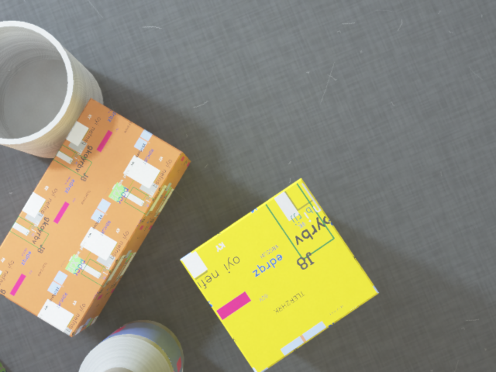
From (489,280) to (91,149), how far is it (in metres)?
0.288

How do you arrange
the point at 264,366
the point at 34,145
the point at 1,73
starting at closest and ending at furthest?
the point at 264,366 < the point at 34,145 < the point at 1,73

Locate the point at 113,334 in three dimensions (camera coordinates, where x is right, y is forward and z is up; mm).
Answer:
(-84, 513, -93)

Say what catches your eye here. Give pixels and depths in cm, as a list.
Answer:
- box (87,218): 49.9 cm

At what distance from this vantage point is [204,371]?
0.569 m

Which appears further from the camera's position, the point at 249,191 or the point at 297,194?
the point at 249,191

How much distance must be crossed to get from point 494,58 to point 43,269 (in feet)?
1.118

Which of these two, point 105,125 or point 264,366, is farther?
point 105,125

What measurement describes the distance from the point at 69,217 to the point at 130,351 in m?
0.090

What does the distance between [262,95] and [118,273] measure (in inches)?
6.25

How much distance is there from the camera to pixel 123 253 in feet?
1.656

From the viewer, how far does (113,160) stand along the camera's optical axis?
0.501 meters

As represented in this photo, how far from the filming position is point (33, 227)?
0.499 meters

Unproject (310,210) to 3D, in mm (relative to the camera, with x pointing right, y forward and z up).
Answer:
(30, 391, -12)

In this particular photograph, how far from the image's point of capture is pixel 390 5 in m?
0.581

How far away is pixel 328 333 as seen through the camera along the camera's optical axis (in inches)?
22.46

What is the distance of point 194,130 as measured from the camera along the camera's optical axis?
22.71 inches

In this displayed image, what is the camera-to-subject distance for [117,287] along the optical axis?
57.2cm
